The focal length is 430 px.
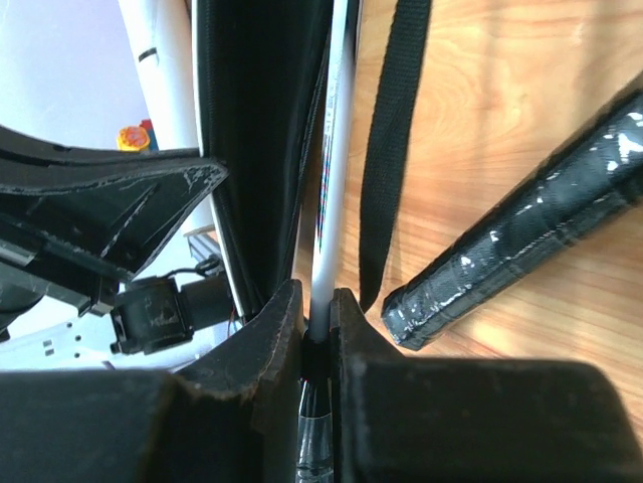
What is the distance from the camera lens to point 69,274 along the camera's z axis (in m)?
0.226

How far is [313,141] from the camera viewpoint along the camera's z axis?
10.35 inches

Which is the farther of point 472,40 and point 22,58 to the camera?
point 22,58

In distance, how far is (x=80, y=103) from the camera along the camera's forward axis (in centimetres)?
71.6

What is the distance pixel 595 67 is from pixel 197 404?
0.134 m

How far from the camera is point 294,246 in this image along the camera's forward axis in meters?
0.295

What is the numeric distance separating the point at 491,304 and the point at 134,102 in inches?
29.25

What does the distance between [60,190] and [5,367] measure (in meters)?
0.354

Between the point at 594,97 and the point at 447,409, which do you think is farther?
the point at 594,97

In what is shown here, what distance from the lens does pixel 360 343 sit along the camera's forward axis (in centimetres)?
8.9

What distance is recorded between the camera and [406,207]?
213 millimetres

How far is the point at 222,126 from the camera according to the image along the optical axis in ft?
0.766

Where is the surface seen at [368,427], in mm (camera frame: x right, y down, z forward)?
(3, 14, 32)

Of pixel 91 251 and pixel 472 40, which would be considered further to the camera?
pixel 91 251

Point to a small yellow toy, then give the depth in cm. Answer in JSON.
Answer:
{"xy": [131, 136], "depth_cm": 64.6}

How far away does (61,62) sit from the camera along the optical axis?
693 millimetres

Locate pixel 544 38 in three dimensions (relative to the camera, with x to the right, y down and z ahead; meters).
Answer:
(0.069, -0.063, 0.130)

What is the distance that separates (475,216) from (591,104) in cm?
6.1
